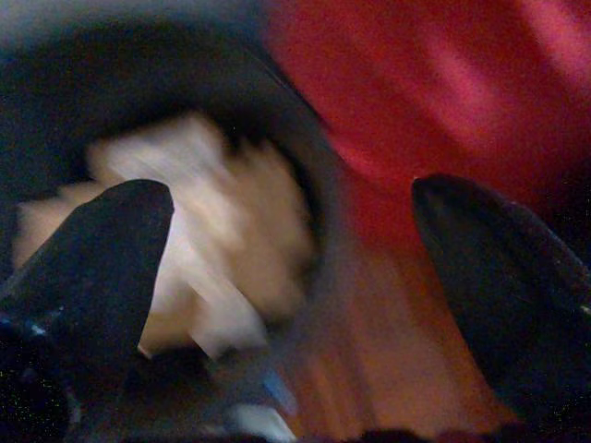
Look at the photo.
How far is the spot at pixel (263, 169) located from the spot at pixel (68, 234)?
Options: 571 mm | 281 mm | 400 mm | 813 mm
281 mm
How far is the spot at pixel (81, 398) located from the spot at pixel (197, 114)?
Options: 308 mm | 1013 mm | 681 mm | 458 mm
308 mm
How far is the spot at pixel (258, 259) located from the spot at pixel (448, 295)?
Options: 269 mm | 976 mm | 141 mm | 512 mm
269 mm
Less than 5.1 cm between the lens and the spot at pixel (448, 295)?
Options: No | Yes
No
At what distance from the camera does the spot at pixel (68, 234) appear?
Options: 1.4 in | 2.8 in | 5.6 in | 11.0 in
2.8 in
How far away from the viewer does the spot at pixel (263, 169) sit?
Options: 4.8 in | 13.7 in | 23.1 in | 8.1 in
13.7 in
